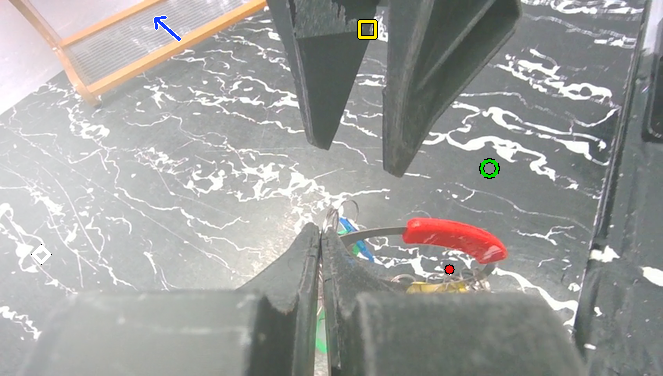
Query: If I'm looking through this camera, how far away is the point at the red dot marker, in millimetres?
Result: 258
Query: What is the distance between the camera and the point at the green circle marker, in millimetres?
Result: 303
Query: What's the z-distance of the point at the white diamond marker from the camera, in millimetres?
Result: 323
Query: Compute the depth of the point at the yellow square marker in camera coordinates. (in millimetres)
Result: 163
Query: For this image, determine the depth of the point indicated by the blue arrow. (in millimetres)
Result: 544
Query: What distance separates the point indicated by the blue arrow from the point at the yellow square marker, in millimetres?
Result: 523
